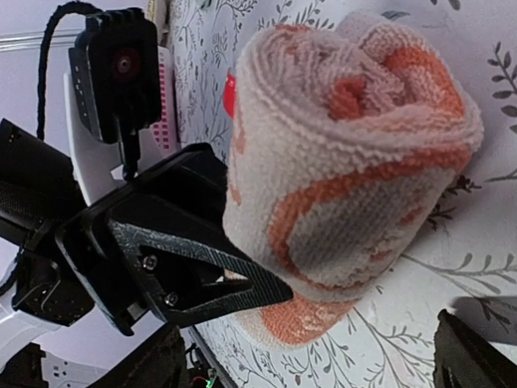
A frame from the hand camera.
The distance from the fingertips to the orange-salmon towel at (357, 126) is 0.070 m.
